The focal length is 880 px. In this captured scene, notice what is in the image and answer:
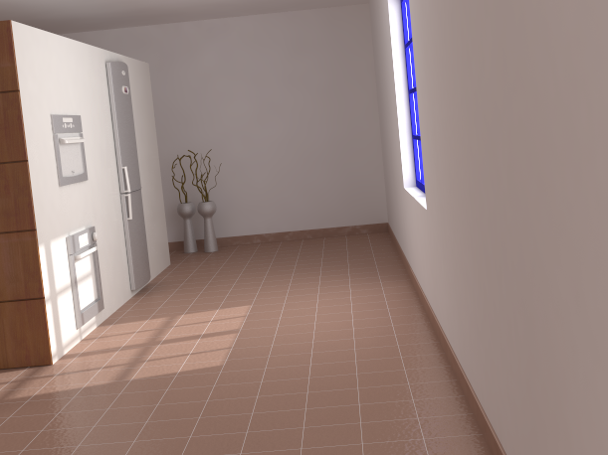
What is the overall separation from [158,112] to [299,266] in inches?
113

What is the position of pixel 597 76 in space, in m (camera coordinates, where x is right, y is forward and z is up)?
(0.51, 1.53, 0.26)

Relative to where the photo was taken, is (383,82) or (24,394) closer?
(24,394)

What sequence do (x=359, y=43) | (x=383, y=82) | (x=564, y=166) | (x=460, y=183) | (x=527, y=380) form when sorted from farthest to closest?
(x=359, y=43) → (x=383, y=82) → (x=460, y=183) → (x=527, y=380) → (x=564, y=166)

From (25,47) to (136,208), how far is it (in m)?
2.35

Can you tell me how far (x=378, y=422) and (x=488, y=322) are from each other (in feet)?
2.73

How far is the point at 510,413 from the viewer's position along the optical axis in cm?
279

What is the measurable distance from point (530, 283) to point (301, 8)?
7.52m

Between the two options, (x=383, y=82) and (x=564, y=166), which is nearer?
(x=564, y=166)

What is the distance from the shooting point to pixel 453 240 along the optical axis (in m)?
3.87

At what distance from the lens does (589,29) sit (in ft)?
5.08

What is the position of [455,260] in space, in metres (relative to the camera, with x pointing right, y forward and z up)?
(0.66, 3.87, -0.15)

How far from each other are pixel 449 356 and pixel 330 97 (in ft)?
18.4

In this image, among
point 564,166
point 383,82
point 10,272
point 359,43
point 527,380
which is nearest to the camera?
point 564,166

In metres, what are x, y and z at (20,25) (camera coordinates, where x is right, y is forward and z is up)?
(-1.65, 5.11, 1.18)

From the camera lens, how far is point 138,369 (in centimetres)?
491

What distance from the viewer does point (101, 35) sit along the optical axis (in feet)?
31.6

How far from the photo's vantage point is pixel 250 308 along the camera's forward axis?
6271 millimetres

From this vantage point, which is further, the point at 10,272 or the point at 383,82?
the point at 383,82

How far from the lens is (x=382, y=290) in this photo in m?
6.45

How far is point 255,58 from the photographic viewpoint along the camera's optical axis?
31.4 ft

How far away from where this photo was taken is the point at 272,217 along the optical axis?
9782mm

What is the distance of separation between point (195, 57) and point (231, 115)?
2.46 ft
